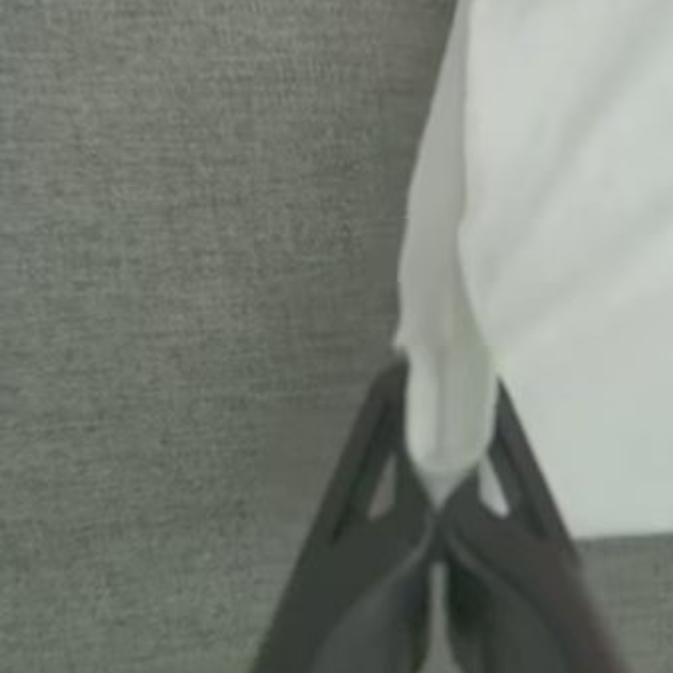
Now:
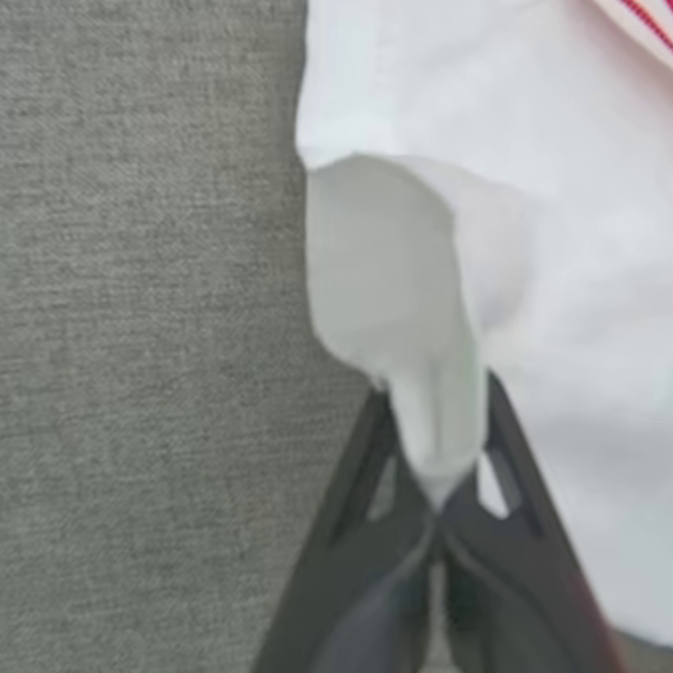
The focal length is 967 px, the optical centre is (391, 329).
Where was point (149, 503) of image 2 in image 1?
[325, 287]
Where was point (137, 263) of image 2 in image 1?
[320, 41]
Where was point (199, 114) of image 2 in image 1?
out of view
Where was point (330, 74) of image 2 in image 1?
out of view
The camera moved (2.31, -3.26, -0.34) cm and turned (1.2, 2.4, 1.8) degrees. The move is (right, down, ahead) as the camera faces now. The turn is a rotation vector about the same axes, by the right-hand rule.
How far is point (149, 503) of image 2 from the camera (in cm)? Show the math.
In image 1: (325, 287)
Lens distortion: small
Corrected for the turn = (325, 287) rotated by (-1.2, -2.4, -1.8) degrees = (283, 310)
Disparity in y = 310 − 503 = -193 px
Pixels from centre = 310 − 329 = -19 px
Depth = (focal length × move down − pixels from centre × move ahead) ÷ disparity = (967 × (-3.26) − (-19) × (-0.34)) ÷ (-193) = (-3152.42 − 6.46) ÷ (-193) = -3158.88 ÷ (-193) = 16.4 cm
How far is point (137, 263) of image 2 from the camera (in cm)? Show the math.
In image 1: (320, 41)
Lens distortion: small
Corrected for the turn = (320, 41) rotated by (-1.2, -2.4, -1.8) degrees = (271, 65)
Disparity in y = 65 − 263 = -198 px
Pixels from centre = 65 − 329 = -264 px
Depth = (focal length × move down − pixels from centre × move ahead) ÷ disparity = (967 × (-3.26) − (-264) × (-0.34)) ÷ (-198) = (-3152.42 − 89.76) ÷ (-198) = -3242.18 ÷ (-198) = 16.4 cm
